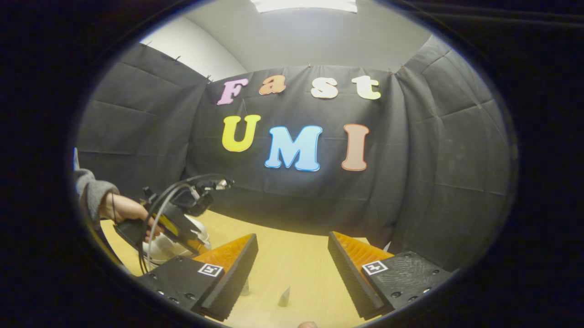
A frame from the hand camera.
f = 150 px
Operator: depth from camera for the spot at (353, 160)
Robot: About 731 millimetres.
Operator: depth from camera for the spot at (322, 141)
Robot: About 775 millimetres.
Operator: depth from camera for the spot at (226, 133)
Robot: About 934 millimetres.
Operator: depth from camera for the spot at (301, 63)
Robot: About 1809 millimetres.
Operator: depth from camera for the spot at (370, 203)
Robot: About 688 millimetres.
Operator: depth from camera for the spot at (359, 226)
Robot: About 693 millimetres.
